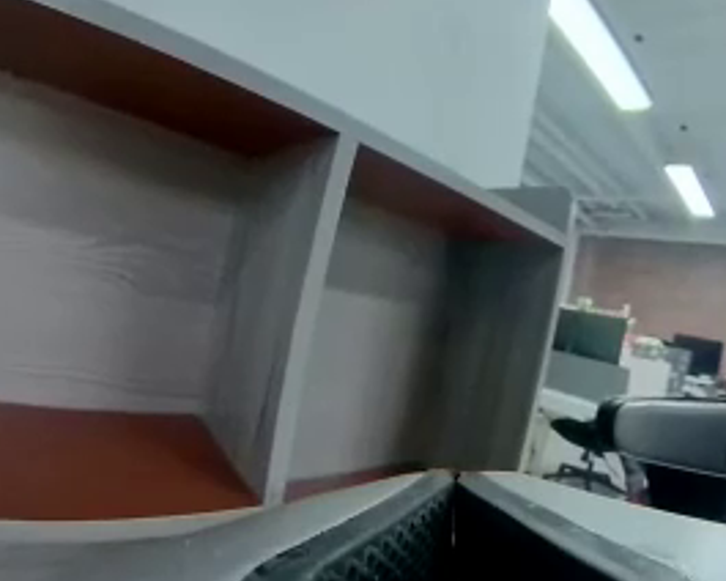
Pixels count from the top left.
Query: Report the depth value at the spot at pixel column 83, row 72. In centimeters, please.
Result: 19.6 centimeters
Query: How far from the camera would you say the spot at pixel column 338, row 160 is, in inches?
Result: 8.4 inches
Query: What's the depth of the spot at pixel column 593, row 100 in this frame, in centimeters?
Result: 257.8 centimeters
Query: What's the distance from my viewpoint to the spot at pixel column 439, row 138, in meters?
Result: 0.424 meters
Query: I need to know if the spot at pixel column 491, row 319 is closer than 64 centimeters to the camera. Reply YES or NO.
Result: YES
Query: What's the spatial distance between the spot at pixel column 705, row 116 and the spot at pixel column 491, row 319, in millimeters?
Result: 3204 millimeters
